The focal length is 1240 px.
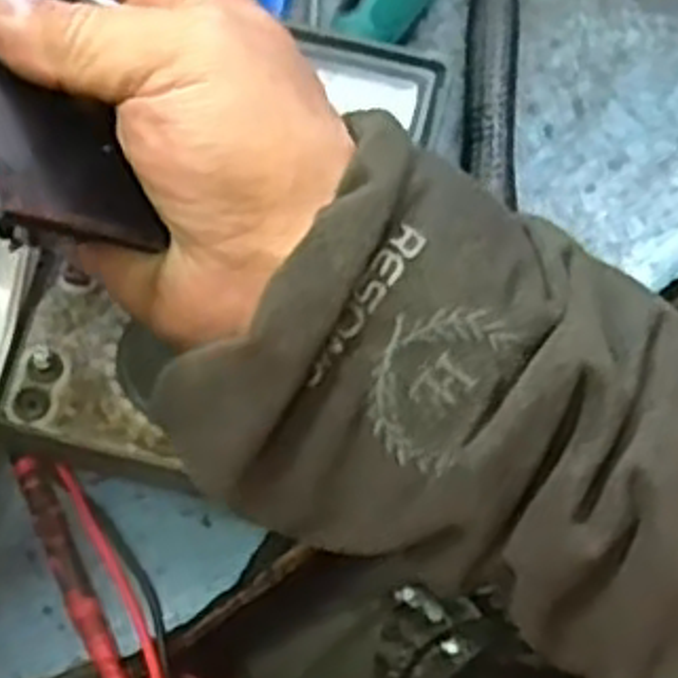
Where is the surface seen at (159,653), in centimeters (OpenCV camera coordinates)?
(-5.7, 10.0, 39.6)

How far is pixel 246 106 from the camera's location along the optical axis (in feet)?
1.02

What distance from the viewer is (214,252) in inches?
12.86

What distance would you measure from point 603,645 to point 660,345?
0.09 meters

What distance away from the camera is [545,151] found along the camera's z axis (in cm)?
50.1

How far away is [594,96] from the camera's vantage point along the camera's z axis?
1.686 feet

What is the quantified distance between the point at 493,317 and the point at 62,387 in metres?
0.15

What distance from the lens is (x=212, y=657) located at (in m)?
1.05

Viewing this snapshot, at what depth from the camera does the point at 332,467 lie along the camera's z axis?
0.33 meters

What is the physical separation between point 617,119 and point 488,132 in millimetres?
64

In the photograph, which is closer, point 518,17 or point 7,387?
point 7,387

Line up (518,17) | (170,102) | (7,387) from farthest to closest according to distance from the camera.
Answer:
(518,17) > (7,387) > (170,102)

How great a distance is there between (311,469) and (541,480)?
6.1 centimetres

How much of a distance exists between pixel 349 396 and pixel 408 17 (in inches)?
9.09

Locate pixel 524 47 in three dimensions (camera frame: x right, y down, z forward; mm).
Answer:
(78, -122, 521)

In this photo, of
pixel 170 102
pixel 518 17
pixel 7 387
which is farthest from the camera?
pixel 518 17

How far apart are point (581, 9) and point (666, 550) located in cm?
28.3

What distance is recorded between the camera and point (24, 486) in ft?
1.37

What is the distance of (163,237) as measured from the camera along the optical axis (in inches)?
13.23

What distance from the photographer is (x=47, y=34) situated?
0.32 meters

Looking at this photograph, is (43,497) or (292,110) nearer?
(292,110)

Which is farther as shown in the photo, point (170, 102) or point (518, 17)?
point (518, 17)

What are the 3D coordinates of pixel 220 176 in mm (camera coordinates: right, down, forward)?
(-30, -41, 314)
